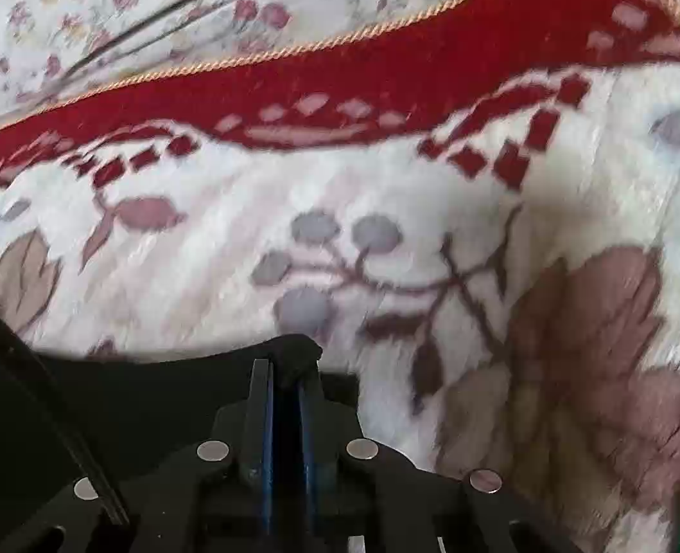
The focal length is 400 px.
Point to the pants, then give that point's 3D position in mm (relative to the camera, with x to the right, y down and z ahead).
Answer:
[158, 393], at (-77, 52, 154)

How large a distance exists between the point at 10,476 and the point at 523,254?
0.279 m

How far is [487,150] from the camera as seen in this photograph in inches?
8.66

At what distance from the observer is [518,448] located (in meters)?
0.151

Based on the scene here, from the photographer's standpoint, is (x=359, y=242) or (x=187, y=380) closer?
(x=187, y=380)

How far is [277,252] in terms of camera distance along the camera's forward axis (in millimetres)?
197

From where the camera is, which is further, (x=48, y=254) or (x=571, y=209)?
(x=48, y=254)

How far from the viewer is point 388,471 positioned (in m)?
0.075

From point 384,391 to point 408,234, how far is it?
8.1 centimetres

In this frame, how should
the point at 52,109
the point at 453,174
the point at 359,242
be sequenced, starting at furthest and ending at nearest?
the point at 52,109
the point at 453,174
the point at 359,242

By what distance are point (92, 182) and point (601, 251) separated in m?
0.306

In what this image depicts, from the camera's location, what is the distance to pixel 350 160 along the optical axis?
227 mm

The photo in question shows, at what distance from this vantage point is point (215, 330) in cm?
17.7

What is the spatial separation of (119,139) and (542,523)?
329mm

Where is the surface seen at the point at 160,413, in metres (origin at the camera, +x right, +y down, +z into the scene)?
(-0.074, 0.059, 0.148)

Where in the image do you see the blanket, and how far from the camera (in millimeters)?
(465, 226), 205 millimeters

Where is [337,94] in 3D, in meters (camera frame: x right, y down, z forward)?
(0.002, -0.131, 0.266)

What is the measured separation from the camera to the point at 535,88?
0.191 metres

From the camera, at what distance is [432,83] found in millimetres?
251
